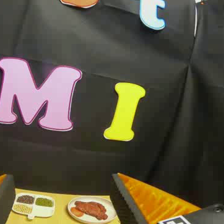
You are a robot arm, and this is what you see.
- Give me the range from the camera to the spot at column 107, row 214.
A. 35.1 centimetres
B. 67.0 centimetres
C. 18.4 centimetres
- B. 67.0 centimetres
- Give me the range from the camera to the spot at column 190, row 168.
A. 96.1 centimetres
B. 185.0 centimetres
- A. 96.1 centimetres
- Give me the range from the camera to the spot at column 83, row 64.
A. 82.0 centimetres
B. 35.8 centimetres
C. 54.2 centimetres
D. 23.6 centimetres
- A. 82.0 centimetres
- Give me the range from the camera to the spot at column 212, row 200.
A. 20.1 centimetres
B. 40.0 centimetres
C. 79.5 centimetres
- C. 79.5 centimetres
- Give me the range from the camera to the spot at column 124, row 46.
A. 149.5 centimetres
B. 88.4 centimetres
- B. 88.4 centimetres
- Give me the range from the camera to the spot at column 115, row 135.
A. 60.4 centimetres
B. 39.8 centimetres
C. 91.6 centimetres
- C. 91.6 centimetres
